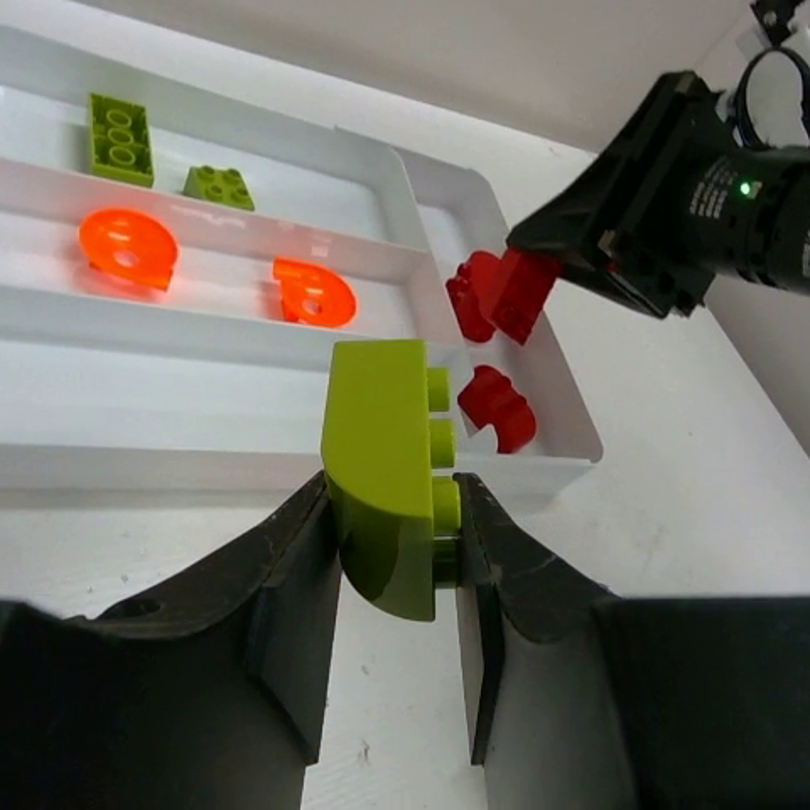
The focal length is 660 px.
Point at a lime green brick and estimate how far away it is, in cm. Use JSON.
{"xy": [120, 156], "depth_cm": 36.5}
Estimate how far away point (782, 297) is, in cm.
70.3
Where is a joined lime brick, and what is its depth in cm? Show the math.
Position in the image: (211, 184)
Edges: (188, 177), (249, 191)
Span in pixels = sqrt((249 - 188)^2 + (191 - 177)^2) = 63 px
Real span ≈ 3.5 cm
Depth = focal length * real span / span in pixels = 660 * 3.5 / 63 = 36.7 cm
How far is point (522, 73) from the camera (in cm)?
68.6
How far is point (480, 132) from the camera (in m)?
0.669
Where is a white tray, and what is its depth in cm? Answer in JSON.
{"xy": [76, 380], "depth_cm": 30.0}
